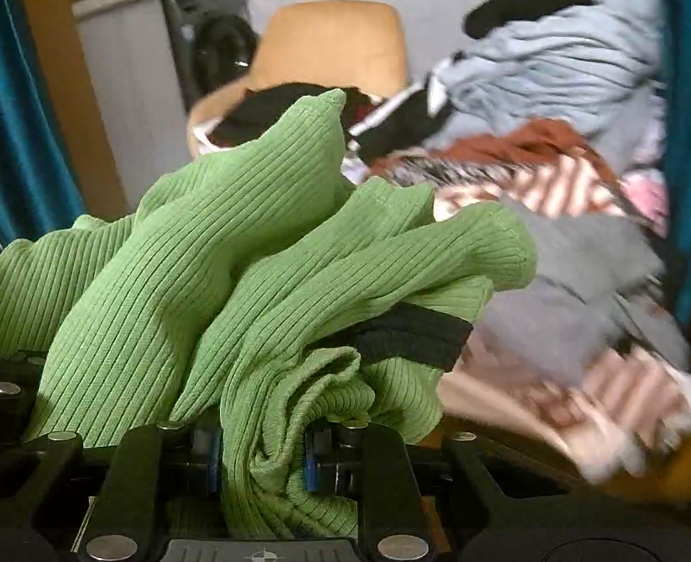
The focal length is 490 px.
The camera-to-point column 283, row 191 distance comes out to 11.2 cm.
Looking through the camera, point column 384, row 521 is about 6.3 cm away.
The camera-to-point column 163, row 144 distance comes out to 186.3 cm.
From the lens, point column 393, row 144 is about 92.2 cm away.
